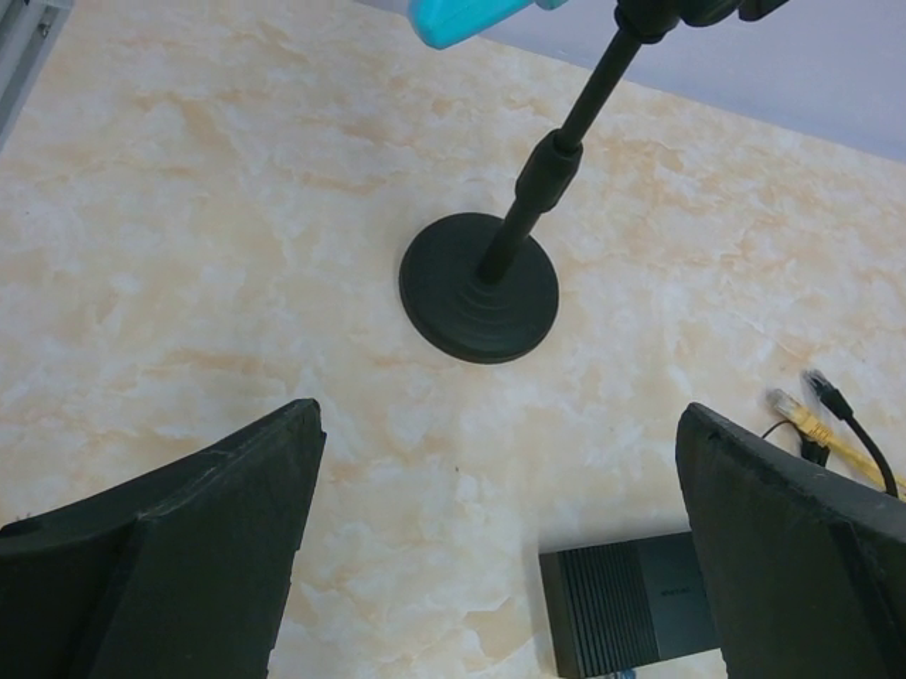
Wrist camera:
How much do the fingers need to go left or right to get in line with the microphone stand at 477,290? left 0.010 m
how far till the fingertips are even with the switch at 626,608 around 0.022 m
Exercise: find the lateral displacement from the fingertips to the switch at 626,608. right 0.074 m
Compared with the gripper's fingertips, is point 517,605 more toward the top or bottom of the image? bottom
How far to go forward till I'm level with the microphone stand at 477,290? around 0.200 m
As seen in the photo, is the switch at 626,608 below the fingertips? yes
